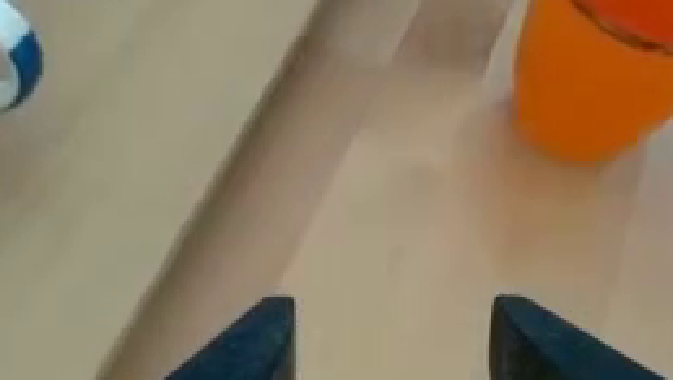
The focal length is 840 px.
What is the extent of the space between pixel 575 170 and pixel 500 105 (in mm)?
52

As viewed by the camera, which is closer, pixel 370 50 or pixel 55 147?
pixel 55 147

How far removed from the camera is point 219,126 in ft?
1.190

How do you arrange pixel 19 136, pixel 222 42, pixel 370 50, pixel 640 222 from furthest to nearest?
pixel 370 50 > pixel 640 222 > pixel 222 42 > pixel 19 136

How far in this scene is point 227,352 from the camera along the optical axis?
0.284ft

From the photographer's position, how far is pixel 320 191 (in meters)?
0.404

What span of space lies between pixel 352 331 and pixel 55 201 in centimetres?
13.6

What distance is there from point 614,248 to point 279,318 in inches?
13.45

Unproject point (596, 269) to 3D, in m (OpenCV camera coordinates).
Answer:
(0.123, 0.037, 0.402)

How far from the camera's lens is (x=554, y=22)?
14.36 inches

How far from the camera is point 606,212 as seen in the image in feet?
1.381

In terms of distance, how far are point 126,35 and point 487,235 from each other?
193 mm

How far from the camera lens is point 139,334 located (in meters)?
0.354

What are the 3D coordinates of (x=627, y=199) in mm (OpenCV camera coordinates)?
(146, 4, 427)

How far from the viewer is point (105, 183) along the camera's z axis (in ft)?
1.114

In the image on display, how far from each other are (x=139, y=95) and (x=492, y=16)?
219 mm

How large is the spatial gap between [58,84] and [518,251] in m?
0.223

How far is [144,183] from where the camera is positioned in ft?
1.124

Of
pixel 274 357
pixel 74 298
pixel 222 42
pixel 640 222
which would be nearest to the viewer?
pixel 274 357

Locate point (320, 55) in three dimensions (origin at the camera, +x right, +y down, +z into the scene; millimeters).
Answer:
(-9, -72, 450)

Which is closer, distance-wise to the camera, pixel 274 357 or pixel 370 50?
pixel 274 357

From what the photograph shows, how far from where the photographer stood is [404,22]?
47.1cm
